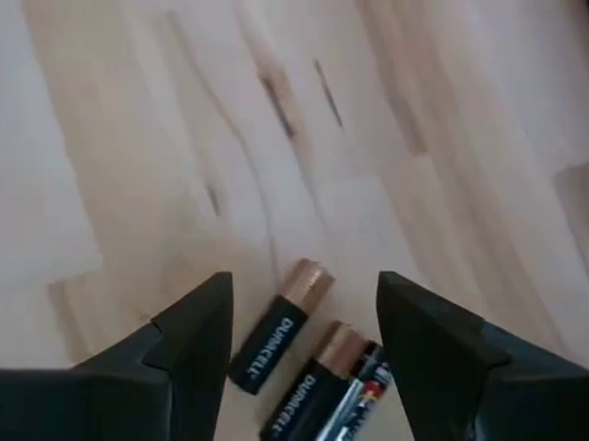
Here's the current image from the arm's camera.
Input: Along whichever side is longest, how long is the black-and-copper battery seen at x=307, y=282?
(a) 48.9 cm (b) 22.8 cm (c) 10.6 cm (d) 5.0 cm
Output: (d) 5.0 cm
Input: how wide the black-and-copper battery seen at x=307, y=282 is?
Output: 1.2 cm
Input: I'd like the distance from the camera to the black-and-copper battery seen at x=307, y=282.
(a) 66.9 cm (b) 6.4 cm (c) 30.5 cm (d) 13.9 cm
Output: (d) 13.9 cm
